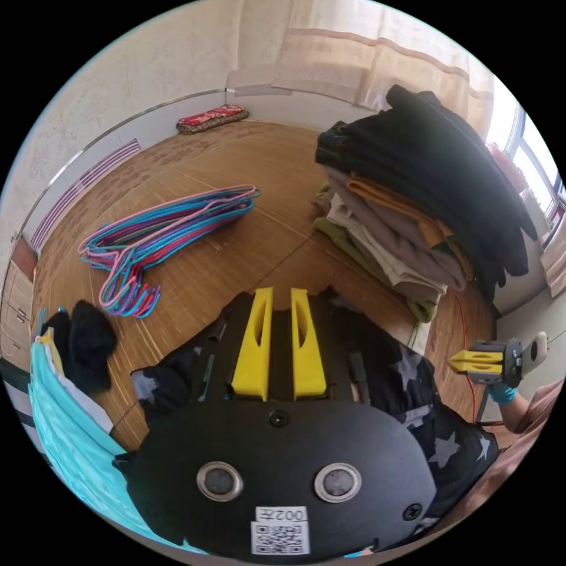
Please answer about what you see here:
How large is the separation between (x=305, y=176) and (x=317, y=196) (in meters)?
0.162

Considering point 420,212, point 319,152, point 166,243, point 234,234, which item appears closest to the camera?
point 420,212

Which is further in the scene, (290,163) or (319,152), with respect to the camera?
(290,163)

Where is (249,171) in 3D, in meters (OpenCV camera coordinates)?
(-0.128, -0.400, 0.485)

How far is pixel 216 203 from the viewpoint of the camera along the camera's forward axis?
0.260 m

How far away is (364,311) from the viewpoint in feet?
0.897

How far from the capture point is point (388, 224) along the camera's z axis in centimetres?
23.0

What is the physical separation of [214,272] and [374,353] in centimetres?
30.1

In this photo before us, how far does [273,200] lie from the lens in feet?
1.331

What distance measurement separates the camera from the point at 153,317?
9.41 inches

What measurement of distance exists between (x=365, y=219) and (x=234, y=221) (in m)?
0.277

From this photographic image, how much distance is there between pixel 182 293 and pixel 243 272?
11.9cm

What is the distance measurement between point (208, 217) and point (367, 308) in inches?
12.94

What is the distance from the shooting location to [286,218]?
37.1 cm

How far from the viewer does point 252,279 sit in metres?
0.289

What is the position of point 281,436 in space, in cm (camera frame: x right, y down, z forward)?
(-0.2, 4.7, 4.0)

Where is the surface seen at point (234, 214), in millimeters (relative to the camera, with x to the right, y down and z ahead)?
(-98, -141, 292)

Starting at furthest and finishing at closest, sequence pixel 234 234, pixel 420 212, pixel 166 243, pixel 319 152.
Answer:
1. pixel 234 234
2. pixel 166 243
3. pixel 319 152
4. pixel 420 212

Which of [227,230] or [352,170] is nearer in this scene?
[352,170]

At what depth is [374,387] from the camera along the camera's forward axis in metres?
0.195

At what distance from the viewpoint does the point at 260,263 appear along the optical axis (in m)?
0.307

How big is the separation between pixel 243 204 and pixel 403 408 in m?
0.453

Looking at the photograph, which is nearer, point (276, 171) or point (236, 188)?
point (236, 188)
